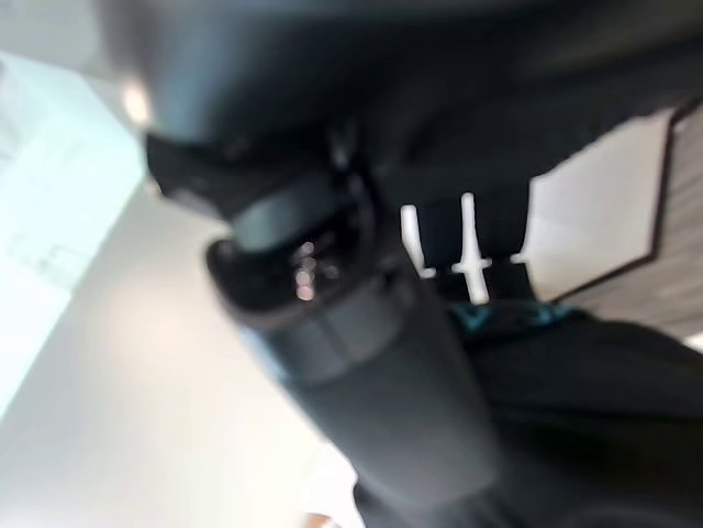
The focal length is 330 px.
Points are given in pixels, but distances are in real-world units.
Prompt: Based on this photo, what's the distance between the point at [243, 46] and the point at [394, 473]? Tell me briefly.
Response: Straight line: 10.3 cm.

Prompt: Depth estimate for the point at [394, 473], please. Tell me briefly.
Response: Around 9.3 cm.

Prompt: I need to know which of the point at [546, 395] and the point at [393, 210] is farther from the camera. Tell me briefly.
Response: The point at [546, 395] is the farther one.

Prompt: The point at [243, 46] is how far from the camera? Tell me briefly.
Response: I'd say 4.7 cm.

Prompt: please estimate depth for the point at [515, 144]
Tell me briefly.
Response: Close to 6.9 cm.

Prompt: Any idea how far the point at [393, 210] is from the point at [419, 262]? Tell me briefly.
Response: Straight line: 1.4 cm.

Prompt: Does the point at [309, 232] sit beyond the 3 cm mark from the camera? Reply YES or NO.
Response: YES

